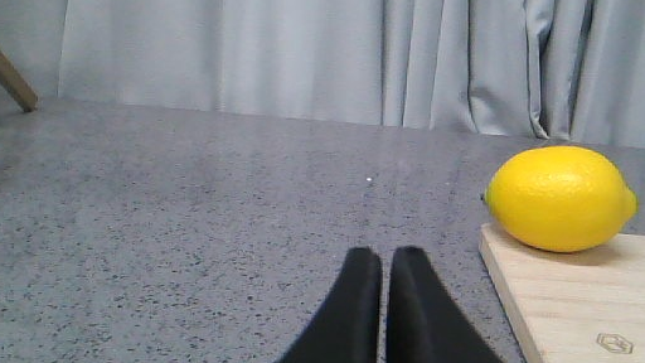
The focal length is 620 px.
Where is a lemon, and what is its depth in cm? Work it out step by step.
Pixel: (561, 198)
Opposite edges: (509, 232), (613, 163)
Span in the image = sqrt((613 - 509)^2 + (232 - 163)^2) = 125 px
Real span ≈ 7.7 cm
Distance from the camera = focal length * real span / span in the image = 620 * 7.7 / 125 = 38.2 cm
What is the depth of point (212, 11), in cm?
72.1
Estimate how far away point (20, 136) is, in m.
0.58
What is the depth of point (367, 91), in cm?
74.8
